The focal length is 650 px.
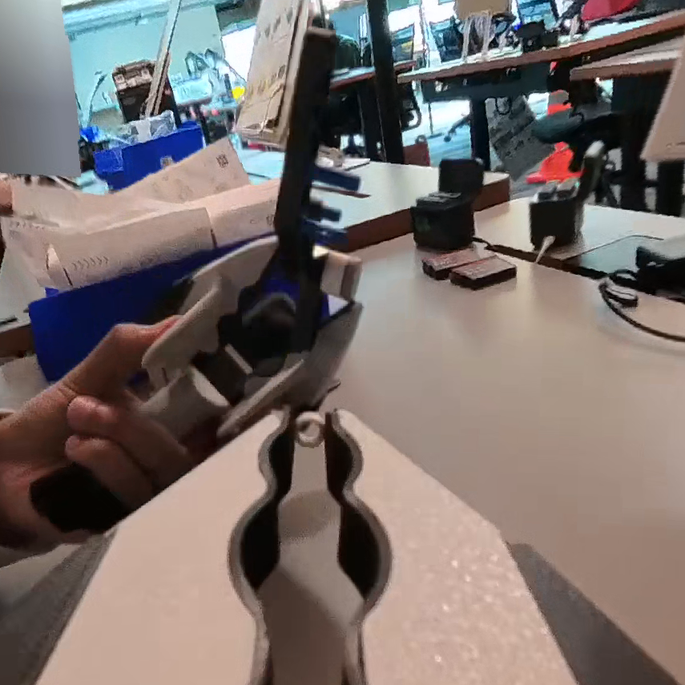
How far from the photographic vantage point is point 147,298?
603 mm

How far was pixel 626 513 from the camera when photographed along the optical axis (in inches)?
12.94

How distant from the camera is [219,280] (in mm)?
273

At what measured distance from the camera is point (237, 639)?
0.072m

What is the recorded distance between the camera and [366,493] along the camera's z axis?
0.334 feet

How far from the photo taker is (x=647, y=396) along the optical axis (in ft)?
1.420

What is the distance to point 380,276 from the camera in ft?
2.601

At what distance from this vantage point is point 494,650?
0.235 ft

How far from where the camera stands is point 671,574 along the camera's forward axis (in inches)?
11.21
